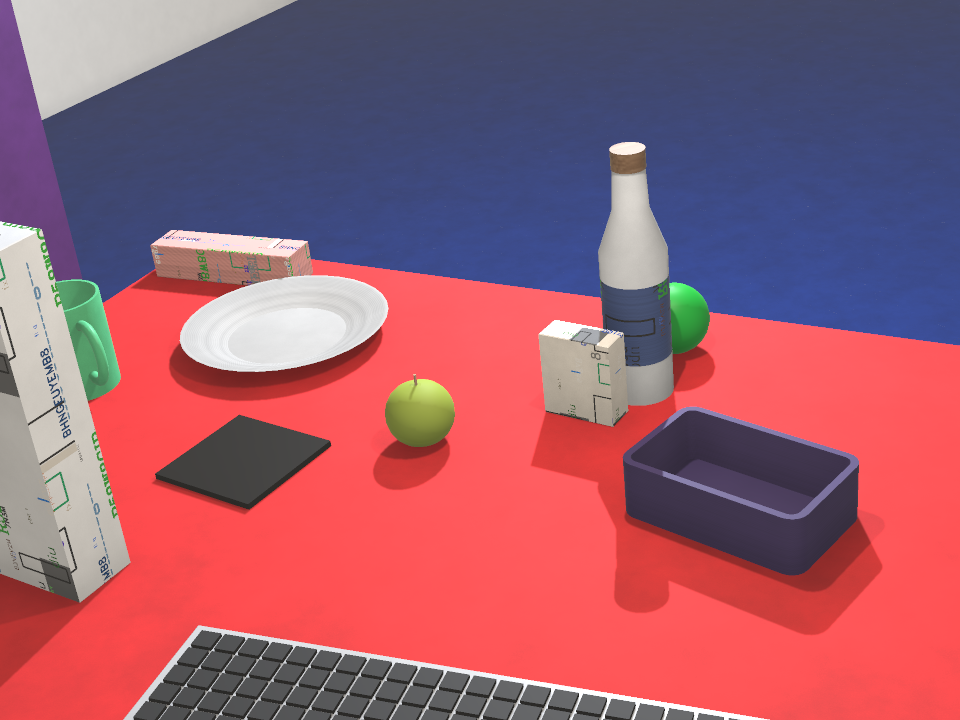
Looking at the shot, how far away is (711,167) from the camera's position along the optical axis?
3.462 meters

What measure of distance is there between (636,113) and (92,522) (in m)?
2.961

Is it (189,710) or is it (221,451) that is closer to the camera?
(189,710)

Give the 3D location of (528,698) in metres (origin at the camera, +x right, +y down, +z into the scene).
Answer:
(0.032, 0.220, 0.932)

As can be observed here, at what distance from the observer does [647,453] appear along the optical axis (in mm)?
1134

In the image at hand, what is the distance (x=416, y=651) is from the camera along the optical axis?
1011 mm

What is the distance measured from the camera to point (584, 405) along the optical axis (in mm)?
1254

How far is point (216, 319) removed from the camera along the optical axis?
149.1 cm

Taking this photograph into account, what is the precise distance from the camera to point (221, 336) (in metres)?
1.468

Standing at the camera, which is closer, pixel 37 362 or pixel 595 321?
pixel 37 362

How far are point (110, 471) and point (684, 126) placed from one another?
2703 mm

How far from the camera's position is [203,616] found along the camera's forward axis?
3.513 ft

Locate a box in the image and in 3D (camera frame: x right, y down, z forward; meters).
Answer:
[584, 372], at (0.090, 0.011, 1.237)

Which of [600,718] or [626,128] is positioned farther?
[626,128]

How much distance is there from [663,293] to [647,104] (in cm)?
277.1

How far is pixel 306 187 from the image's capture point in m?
3.619

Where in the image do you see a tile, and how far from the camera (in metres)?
[243, 461], 1.249 metres

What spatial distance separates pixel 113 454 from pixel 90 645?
274 mm

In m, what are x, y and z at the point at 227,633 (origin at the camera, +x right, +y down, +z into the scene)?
(-0.181, 0.196, 1.027)
